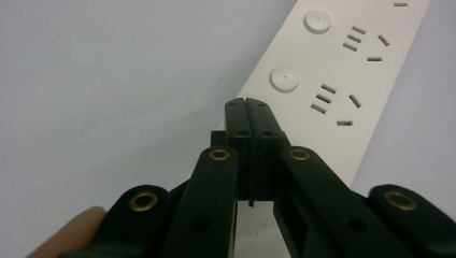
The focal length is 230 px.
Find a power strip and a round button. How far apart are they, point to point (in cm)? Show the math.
Power strip: at (335, 81), depth ≈ 12.5 cm
Round button: at (285, 79), depth ≈ 12.5 cm
Gap across the image ≈ 2.7 cm
Depth gap = 12.5 − 12.5 = 0.0 cm
Straight-line distance = √(gap across the image² + depth gap²) = √(2.7² + 0.0²) = 2.7 cm
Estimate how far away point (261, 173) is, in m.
0.084
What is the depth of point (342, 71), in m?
0.127
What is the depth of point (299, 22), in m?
0.138
